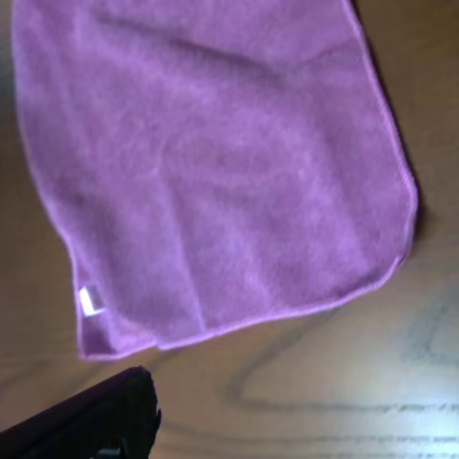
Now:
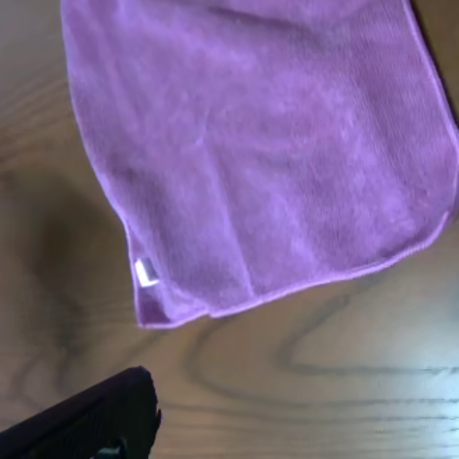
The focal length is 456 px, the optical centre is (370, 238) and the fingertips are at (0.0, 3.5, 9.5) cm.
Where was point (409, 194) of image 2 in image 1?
[362, 235]
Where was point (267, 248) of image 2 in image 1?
[221, 281]
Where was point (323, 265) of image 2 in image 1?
[277, 300]
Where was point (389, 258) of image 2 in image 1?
[342, 296]
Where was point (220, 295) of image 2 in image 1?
[169, 327]
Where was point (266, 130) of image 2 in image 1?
[224, 164]
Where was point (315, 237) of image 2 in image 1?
[269, 272]
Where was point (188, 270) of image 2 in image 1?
[136, 300]
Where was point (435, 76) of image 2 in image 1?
[391, 123]
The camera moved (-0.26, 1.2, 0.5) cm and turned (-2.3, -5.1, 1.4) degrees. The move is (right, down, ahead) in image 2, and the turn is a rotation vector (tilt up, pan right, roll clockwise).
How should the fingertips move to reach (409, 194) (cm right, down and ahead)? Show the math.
Same point in image 1: (362, 235)
Lens distortion: small
Without the rotation = (362, 235) rotated by (2.3, 5.1, -1.4) degrees = (402, 216)
Parallax in y = 216 - 194 = 22 px
Pixels from centre = 216 - 238 = -22 px
Depth = (focal length · move down - pixels from centre · move ahead) / parallax = (456 · 1.2 - (-22) · 0.5) / 22 = (547.2 - (-11)) / 22 = 558.2 / 22 = 25.4 cm
Right of the camera = (x - centre x) · depth / focal length = (409 - 370) · 25.4 / 456 = 2.2 cm
Down from the camera = (y - centre y) · depth / focal length = (194 - 238) · 25.4 / 456 = -2.5 cm
Offset = (right, down, depth) - fingertips = (2.2, -2.5, 25.4) - (0.0, 3.5, 9.5) = (2.2, -6.0, 15.9) cm
Would closing now pinch that exact spot? no
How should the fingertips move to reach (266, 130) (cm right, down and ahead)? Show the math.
Same point in image 1: (224, 164)
Lens distortion: small
Without the rotation = (224, 164) rotated by (2.3, 5.1, -1.4) degrees = (265, 150)
Parallax in y = 150 - 130 = 20 px
Pixels from centre = 150 - 238 = -88 px
Depth = (focal length · move down - pixels from centre · move ahead) / parallax = (456 · 1.2 - (-88) · 0.5) / 20 = (547.2 - (-44)) / 20 = 591.2 / 20 = 29.6 cm
Right of the camera = (x - centre x) · depth / focal length = (266 - 370) · 29.6 / 456 = -6.8 cm
Down from the camera = (y - centre y) · depth / focal length = (130 - 238) · 29.6 / 456 = -7.0 cm
Offset = (right, down, depth) - fingertips = (-6.8, -7.0, 29.6) - (0.0, 3.5, 9.5) = (-6.8, -10.5, 20.1) cm
Would closing now pinch that exact spot? no
